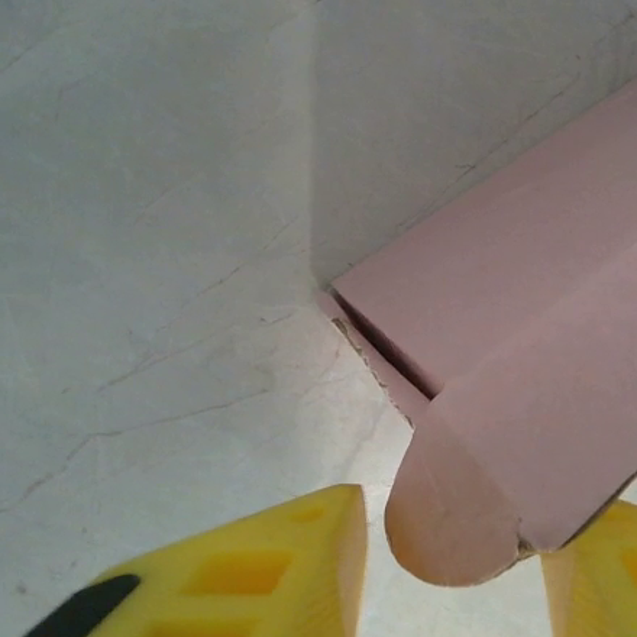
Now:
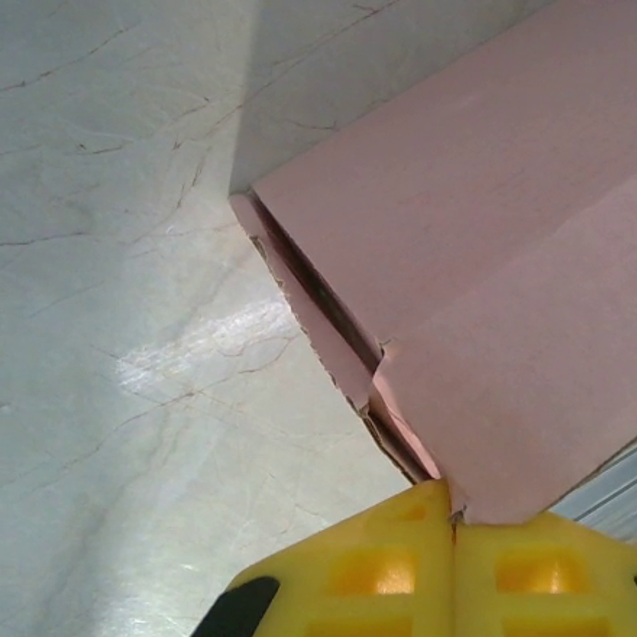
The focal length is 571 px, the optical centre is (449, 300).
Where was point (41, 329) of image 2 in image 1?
[239, 478]
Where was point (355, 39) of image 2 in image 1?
[460, 192]
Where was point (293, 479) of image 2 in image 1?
[466, 610]
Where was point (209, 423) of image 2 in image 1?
[381, 555]
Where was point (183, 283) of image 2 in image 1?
[347, 422]
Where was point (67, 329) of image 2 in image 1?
[259, 475]
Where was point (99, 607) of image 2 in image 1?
out of view
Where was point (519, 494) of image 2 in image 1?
moved
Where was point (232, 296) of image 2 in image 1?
[388, 428]
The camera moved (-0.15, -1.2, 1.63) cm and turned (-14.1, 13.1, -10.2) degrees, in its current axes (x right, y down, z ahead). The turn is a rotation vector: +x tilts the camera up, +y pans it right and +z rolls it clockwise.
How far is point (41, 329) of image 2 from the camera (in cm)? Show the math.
In image 1: (239, 478)
Lens distortion: small
Without the rotation = (239, 478) rotated by (14.1, -13.1, 10.2) degrees = (67, 290)
Parallax in y = 290 - 329 = -39 px
Pixels from centre = 290 - 300 = -10 px
Depth = (focal length * move down - pixels from centre * move ahead) / parallax = (571 * (-1.2) - (-10) * 1.63) / (-39) = (-685.2 - (-16.3)) / (-39) = -668.9 / (-39) = 17.2 cm
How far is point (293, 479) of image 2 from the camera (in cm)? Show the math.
In image 1: (466, 610)
Lens distortion: small
Without the rotation = (466, 610) rotated by (14.1, -13.1, 10.2) degrees = (298, 440)
Parallax in y = 440 - 479 = -39 px
Pixels from centre = 440 - 300 = 140 px
Depth = (focal length * move down - pixels from centre * move ahead) / parallax = (571 * (-1.2) - 140 * 1.63) / (-39) = (-685.2 - 228.2) / (-39) = -913.4 / (-39) = 23.4 cm
